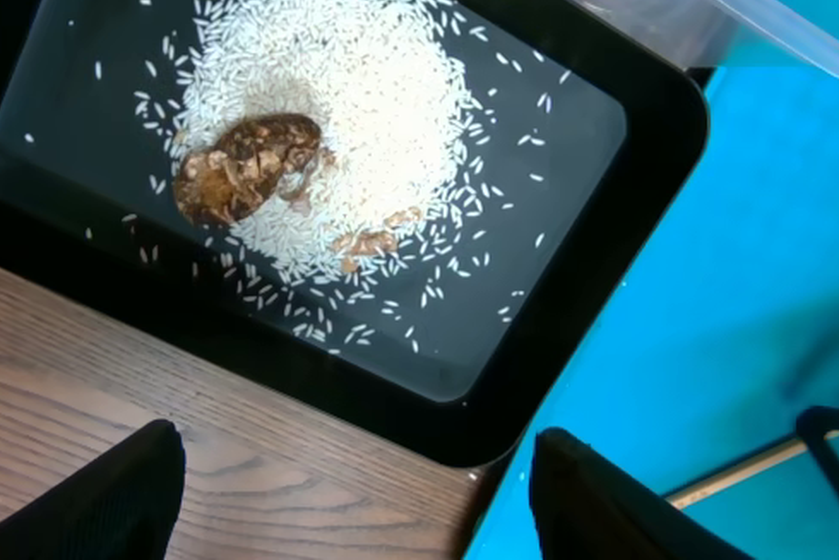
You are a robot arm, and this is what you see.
How far is the brown scrap at pixel (245, 166) from me, looking through this camera?
Answer:
221 millimetres
I'm curious how wide the brown scrap at pixel (245, 166) is.
Answer:
30 millimetres
From this vantage point, how far off is the teal tray at pixel (769, 252)?
Answer:
270 millimetres
How long does the brown scrap at pixel (245, 166) measure from end to end?
Answer:
67 millimetres
